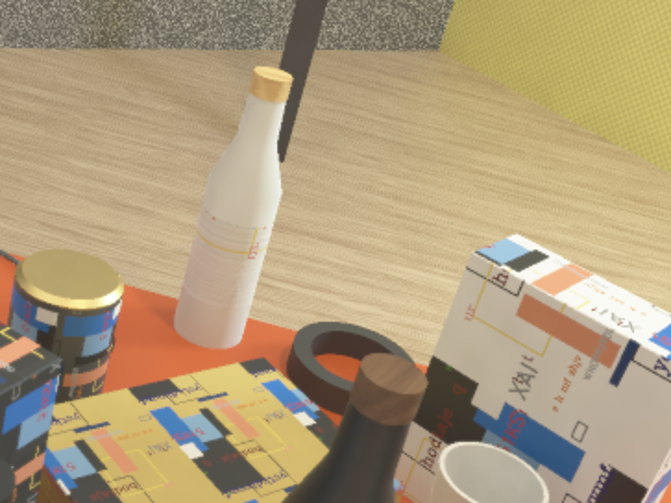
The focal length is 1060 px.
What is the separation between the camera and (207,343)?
2.859 ft

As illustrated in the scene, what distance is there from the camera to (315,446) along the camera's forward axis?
0.698 m

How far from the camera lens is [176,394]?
0.704m

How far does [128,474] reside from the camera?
0.620m

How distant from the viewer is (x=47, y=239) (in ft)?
7.605

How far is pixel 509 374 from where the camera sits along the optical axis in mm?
704

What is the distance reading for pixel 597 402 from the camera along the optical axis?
2.203ft
